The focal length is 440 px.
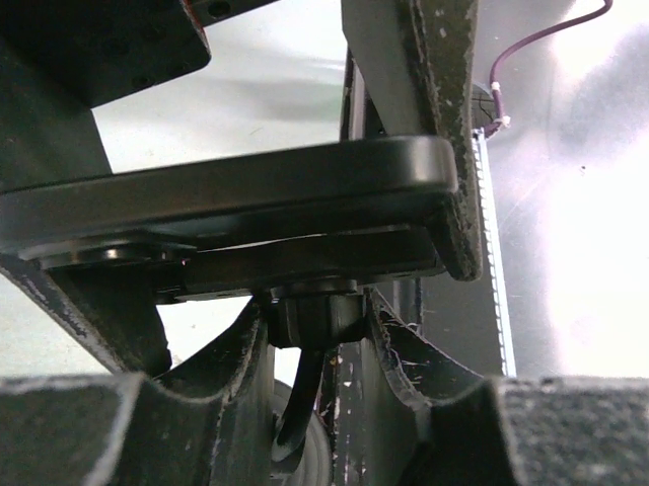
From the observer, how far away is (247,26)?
1.606 ft

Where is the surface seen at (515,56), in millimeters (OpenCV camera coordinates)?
(217, -212, 487)

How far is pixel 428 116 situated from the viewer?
0.256ft

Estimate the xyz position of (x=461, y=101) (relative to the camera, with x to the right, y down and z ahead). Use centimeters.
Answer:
(2.4, -2.5, 7.7)

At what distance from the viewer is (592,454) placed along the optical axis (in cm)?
3.0

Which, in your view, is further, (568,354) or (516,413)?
(568,354)

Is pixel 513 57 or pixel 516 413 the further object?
pixel 513 57

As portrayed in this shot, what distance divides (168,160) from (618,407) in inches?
15.77

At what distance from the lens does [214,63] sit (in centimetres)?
45.6

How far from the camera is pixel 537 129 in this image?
0.43 meters

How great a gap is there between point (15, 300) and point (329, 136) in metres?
0.29

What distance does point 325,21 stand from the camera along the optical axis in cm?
50.2

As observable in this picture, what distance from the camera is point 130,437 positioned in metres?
0.03

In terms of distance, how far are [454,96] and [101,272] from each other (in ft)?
0.26

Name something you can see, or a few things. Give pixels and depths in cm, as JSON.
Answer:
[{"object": "phone", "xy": [224, 192], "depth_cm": 5.4}]

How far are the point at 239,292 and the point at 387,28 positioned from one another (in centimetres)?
6.9

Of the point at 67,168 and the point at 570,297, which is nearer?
the point at 67,168

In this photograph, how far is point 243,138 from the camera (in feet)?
1.34
